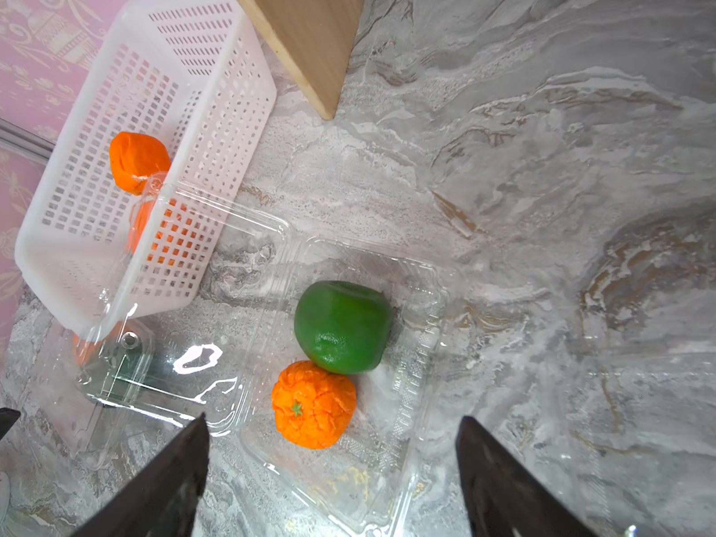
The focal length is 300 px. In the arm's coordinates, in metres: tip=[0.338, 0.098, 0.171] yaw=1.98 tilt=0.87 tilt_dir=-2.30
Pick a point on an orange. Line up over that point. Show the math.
Orange: pixel (314, 396)
Going straight down, the gripper lands at: (420, 394)
Offset right in the picture ≈ -0.064 m
Offset up in the picture ≈ 0.000 m
Picture right, in the arm's axes = (cos(yaw), sin(yaw)) = (cos(1.98), sin(1.98)) = (-0.398, 0.917)
Picture up, in the arm's axes = (-sin(yaw), cos(yaw)) = (-0.917, -0.398)
Move = offset right * picture right + offset up * picture up = -0.064 * (-0.398, 0.917) + 0.000 * (-0.917, -0.398) = (0.025, -0.059) m
Target = tip + move = (0.338, 0.098) + (0.025, -0.059) = (0.363, 0.039) m
Distance to move = sqrt(0.025^2 + (-0.059)^2) = 0.064 m
Lined up to begin with (within 0.02 m)? 0.064 >= 0.02, so no
